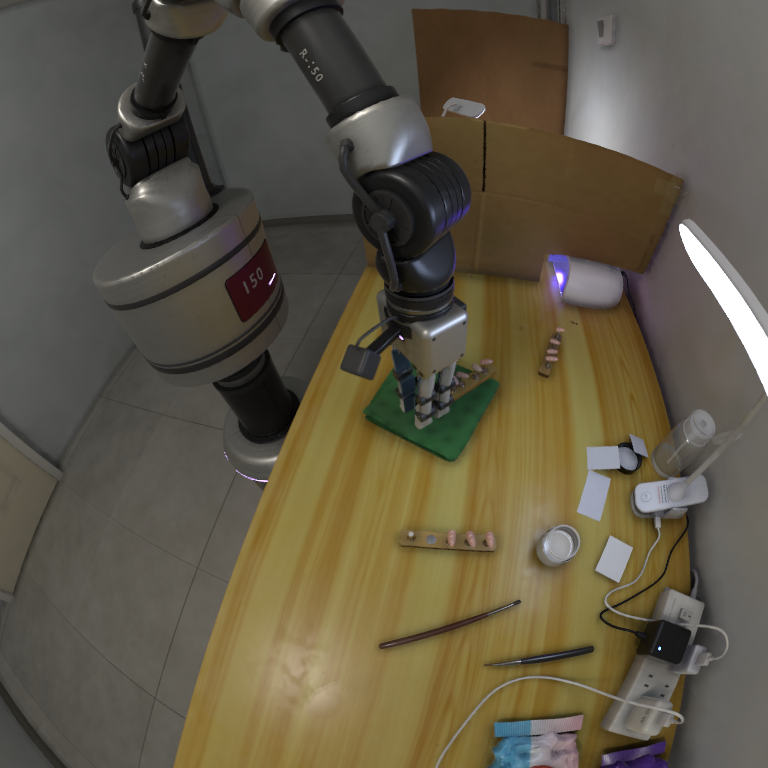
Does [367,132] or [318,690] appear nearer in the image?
[367,132]

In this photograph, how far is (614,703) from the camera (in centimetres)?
21.2

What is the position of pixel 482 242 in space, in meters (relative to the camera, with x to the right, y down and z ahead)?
(0.205, -0.294, 0.663)

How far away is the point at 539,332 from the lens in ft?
1.956

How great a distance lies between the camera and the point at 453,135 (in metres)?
0.502

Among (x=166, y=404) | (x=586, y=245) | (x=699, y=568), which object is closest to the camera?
(x=699, y=568)

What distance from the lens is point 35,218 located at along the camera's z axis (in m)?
1.021

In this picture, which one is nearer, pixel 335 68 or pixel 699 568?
pixel 335 68

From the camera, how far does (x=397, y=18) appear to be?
4.242 feet

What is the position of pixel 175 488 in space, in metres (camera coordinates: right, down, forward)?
(-0.900, 0.451, 1.268)

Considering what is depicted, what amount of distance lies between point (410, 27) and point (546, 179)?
2016 millimetres

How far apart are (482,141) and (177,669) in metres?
1.739

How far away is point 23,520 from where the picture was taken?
3.392ft

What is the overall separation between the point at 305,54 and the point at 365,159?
9.7 centimetres

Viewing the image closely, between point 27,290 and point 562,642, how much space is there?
238.1cm

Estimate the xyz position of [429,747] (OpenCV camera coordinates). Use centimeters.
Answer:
(5.0, 39.7, 22.8)

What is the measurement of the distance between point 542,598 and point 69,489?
2143 millimetres

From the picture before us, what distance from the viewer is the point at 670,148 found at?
0.385 metres

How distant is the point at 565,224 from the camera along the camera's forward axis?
1.849 ft

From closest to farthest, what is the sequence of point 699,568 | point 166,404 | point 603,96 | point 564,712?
point 564,712 < point 699,568 < point 603,96 < point 166,404

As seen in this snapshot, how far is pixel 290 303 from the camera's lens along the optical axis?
1.978m

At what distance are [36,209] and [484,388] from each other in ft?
7.448
